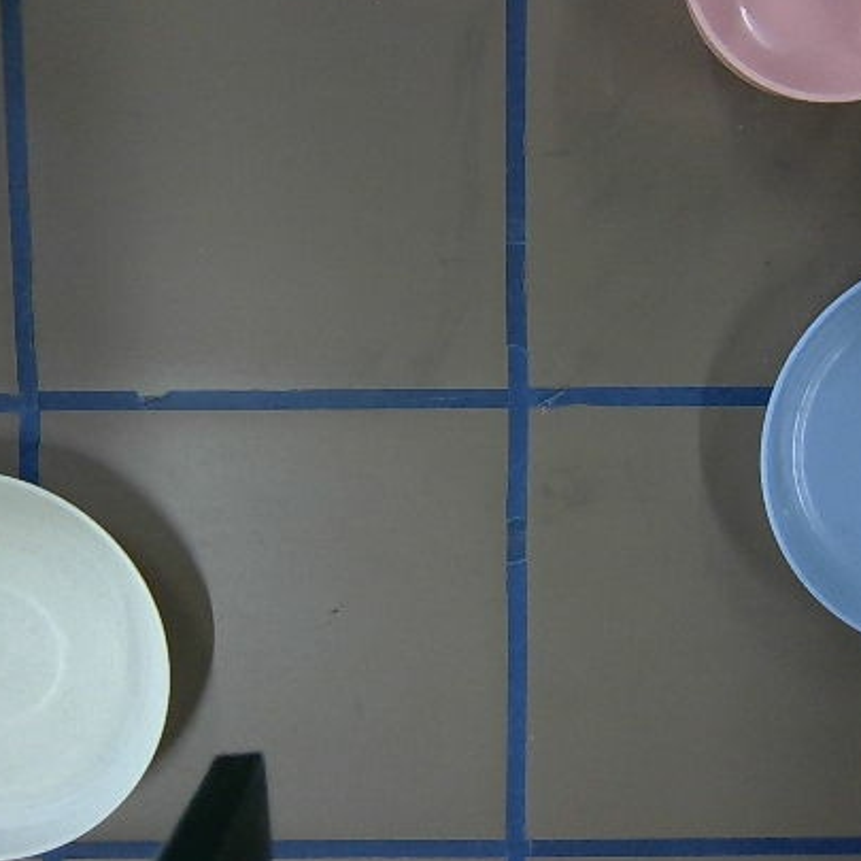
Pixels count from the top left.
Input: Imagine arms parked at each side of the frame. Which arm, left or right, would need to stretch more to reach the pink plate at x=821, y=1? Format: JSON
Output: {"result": "left"}
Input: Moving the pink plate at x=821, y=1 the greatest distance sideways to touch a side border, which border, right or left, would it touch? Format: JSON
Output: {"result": "left"}
